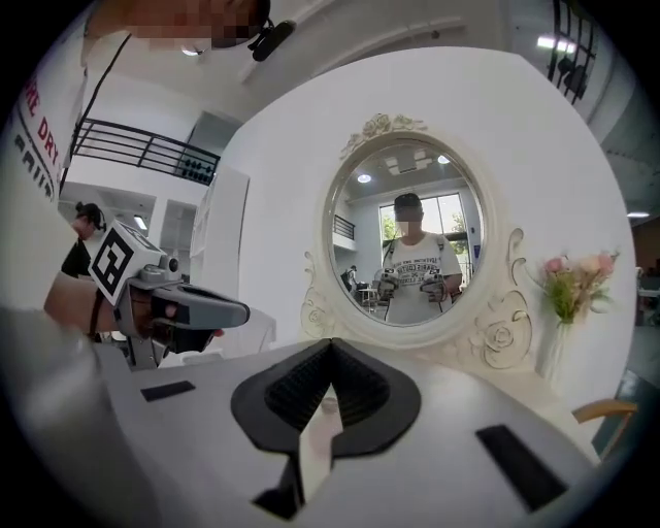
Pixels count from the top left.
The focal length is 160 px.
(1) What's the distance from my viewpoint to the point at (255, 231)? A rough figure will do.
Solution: About 93 cm.
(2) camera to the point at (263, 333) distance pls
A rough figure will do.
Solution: About 76 cm.
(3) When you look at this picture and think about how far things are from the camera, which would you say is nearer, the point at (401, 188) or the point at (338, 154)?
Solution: The point at (401, 188).
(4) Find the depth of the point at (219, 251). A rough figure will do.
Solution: About 96 cm.
